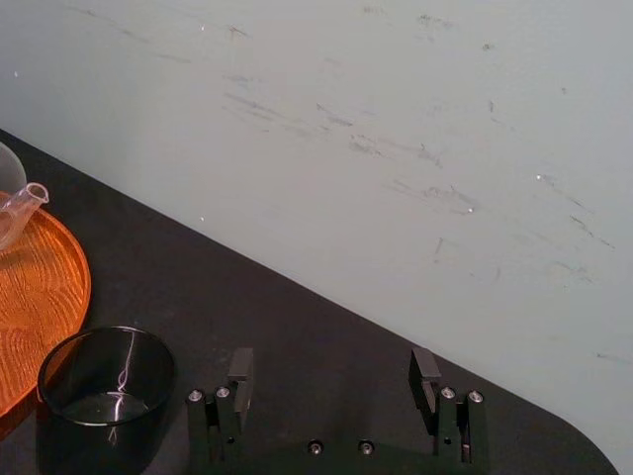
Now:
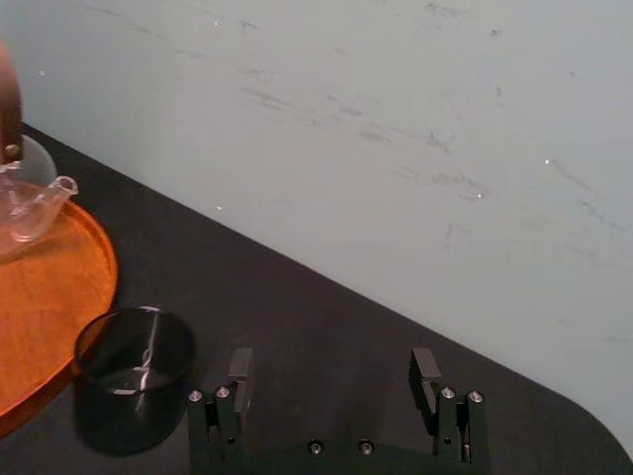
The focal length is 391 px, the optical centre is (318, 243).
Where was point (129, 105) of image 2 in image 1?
[108, 110]
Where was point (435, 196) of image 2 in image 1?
[426, 210]
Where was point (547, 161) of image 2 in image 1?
[538, 177]
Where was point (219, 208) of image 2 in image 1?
[202, 218]
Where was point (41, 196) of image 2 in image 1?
[8, 204]
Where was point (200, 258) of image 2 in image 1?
[181, 272]
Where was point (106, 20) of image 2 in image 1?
[86, 21]
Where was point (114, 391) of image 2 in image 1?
[83, 422]
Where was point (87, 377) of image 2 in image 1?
[53, 405]
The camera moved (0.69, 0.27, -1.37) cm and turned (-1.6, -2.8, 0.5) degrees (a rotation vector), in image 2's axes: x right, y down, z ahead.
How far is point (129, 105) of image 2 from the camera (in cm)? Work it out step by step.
In image 1: (108, 110)
Lens distortion: small
With the camera's turn undone = (108, 110) rotated by (1.6, 2.8, -0.5) degrees = (129, 103)
Shift in y = 103 - 105 = -2 px, too small to triangulate
Depth ≈ 47.0 cm
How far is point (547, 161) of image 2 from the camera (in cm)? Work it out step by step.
In image 1: (538, 177)
Lens distortion: small
With the camera's turn undone = (538, 177) rotated by (1.6, 2.8, -0.5) degrees = (564, 162)
Shift in x = 564 - 547 = 17 px
Pixels from centre = 564 - 318 = 246 px
Depth = (focal length * move right - pixels from centre * move ahead) / shift = (391 * 0.69 - 246 * (-1.37)) / 17 = (269.79 - (-337.02)) / 17 = 606.81 / 17 = 35.7 cm
